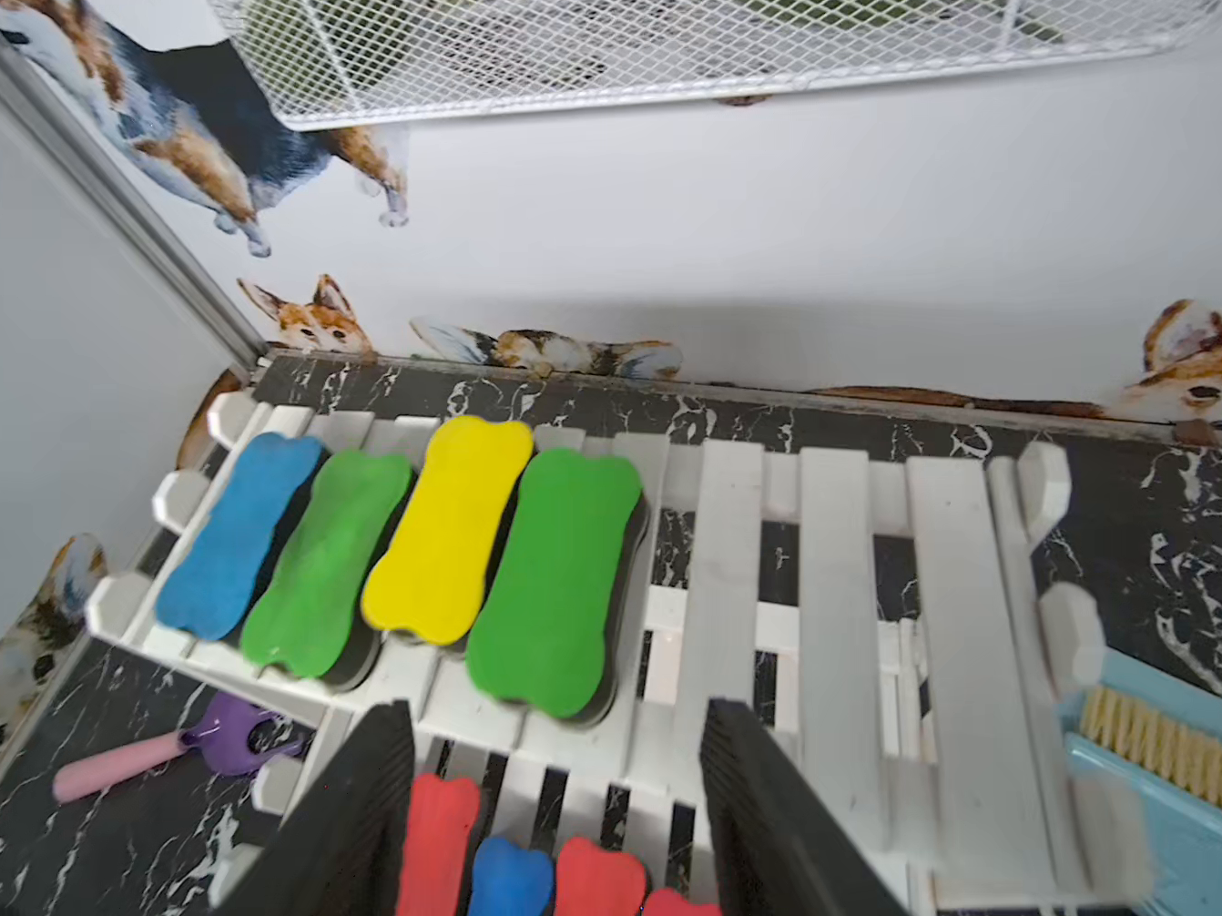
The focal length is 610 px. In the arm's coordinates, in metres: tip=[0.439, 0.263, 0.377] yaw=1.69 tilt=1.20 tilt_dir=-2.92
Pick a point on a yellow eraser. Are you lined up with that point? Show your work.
Yellow eraser: at (445, 532)
Spot straight below the gripper: (692, 879)
Gap right in the image ~ -0.053 m
Gap up in the image ~ 0.070 m
Image right, in the arm's axes = (cos(yaw), sin(yaw)) = (cos(1.69), sin(1.69)) = (-0.119, 0.993)
Image up, in the arm's axes = (-sin(yaw), cos(yaw)) = (-0.993, -0.119)
Move = gap right * image right + gap up * image up = -0.053 * (-0.119, 0.993) + 0.070 * (-0.993, -0.119) = (-0.063, -0.061) m
New position = tip + move = (0.439, 0.263) + (-0.063, -0.061) = (0.376, 0.202) m
Distance to move = sqrt((-0.063)**2 + (-0.061)**2) = 0.088 m
Lined up (within 0.02 m)? 0.088 >= 0.02, so no
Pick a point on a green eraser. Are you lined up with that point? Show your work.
Green eraser: at (326, 563)
Spot straight below the gripper: (692, 879)
Gap right in the image ~ -0.093 m
Gap up in the image ~ 0.065 m
Image right, in the arm's axes = (cos(yaw), sin(yaw)) = (cos(1.69), sin(1.69)) = (-0.119, 0.993)
Image up, in the arm's axes = (-sin(yaw), cos(yaw)) = (-0.993, -0.119)
Move = gap right * image right + gap up * image up = -0.093 * (-0.119, 0.993) + 0.065 * (-0.993, -0.119) = (-0.053, -0.100) m
New position = tip + move = (0.439, 0.263) + (-0.053, -0.100) = (0.386, 0.163) m
Distance to move = sqrt((-0.053)**2 + (-0.100)**2) = 0.113 m
Lined up (within 0.02 m)? 0.113 >= 0.02, so no
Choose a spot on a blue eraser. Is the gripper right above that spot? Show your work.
Blue eraser: at (241, 534)
Spot straight below the gripper: (692, 879)
Gap right in the image ~ -0.130 m
Gap up in the image ~ 0.079 m
Image right, in the arm's axes = (cos(yaw), sin(yaw)) = (cos(1.69), sin(1.69)) = (-0.119, 0.993)
Image up, in the arm's axes = (-sin(yaw), cos(yaw)) = (-0.993, -0.119)
Move = gap right * image right + gap up * image up = -0.130 * (-0.119, 0.993) + 0.079 * (-0.993, -0.119) = (-0.063, -0.138) m
New position = tip + move = (0.439, 0.263) + (-0.063, -0.138) = (0.376, 0.125) m
Distance to move = sqrt((-0.063)**2 + (-0.138)**2) = 0.152 m
Lined up (within 0.02 m)? 0.152 >= 0.02, so no
